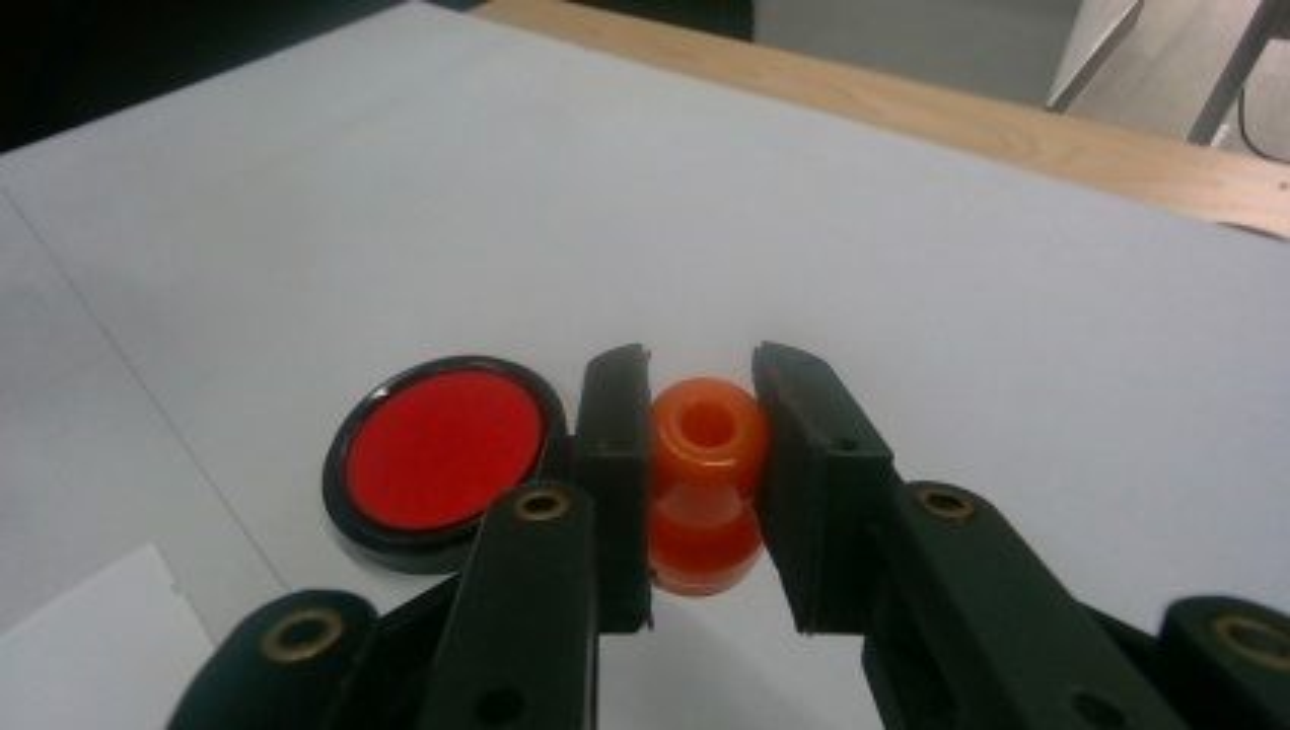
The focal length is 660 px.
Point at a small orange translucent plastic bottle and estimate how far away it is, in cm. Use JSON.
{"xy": [710, 421], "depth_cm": 9.6}
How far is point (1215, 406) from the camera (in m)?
0.18
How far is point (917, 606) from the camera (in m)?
0.06
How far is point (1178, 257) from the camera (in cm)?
22.9
